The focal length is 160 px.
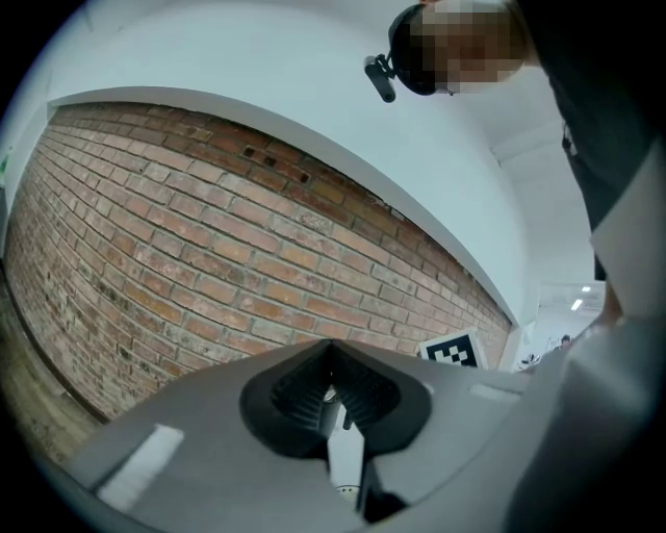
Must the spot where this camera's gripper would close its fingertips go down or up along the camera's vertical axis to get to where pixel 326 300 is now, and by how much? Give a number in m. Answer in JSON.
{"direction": "down", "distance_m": 0.051}

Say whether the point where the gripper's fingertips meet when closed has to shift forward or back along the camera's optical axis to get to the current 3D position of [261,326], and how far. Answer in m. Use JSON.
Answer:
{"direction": "forward", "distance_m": 0.285}

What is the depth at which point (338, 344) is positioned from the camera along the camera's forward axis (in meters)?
0.097

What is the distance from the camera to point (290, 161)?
0.424 m

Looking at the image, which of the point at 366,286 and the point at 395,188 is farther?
the point at 366,286

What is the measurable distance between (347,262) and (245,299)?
31.2cm

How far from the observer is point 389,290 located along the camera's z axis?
1.788ft

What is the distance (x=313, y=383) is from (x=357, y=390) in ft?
0.087

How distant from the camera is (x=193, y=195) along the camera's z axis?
32.9 centimetres

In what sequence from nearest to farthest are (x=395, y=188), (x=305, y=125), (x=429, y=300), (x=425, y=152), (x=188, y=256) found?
(x=305, y=125), (x=188, y=256), (x=395, y=188), (x=425, y=152), (x=429, y=300)

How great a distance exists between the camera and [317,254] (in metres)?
0.455

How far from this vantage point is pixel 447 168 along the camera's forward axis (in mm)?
496

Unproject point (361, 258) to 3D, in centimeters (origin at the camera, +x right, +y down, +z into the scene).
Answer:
(9.9, -2.2, 50.6)

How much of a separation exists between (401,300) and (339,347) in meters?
0.545

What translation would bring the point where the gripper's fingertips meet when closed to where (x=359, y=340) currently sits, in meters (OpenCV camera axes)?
(0.089, 0.204, 0.390)

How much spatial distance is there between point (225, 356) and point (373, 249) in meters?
0.562

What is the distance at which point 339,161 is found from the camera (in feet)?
1.290

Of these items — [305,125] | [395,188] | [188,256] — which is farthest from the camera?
[395,188]

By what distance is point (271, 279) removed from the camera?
0.408m

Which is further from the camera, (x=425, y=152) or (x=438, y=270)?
(x=438, y=270)

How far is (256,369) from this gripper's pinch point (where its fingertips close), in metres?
0.064

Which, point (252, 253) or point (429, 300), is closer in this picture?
point (252, 253)

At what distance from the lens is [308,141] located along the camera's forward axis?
35.0cm

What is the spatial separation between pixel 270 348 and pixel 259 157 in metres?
0.559

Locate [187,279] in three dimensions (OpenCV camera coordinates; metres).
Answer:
(-0.376, 0.037, 0.328)

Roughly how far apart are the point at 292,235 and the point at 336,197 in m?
0.189

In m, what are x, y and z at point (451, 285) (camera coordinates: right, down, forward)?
(0.615, 0.105, 0.689)
